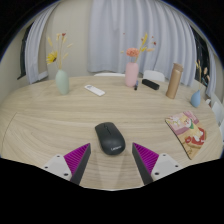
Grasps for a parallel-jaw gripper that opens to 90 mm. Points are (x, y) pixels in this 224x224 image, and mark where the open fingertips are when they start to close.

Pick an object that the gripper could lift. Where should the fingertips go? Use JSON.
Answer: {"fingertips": [[94, 141], [122, 134]]}

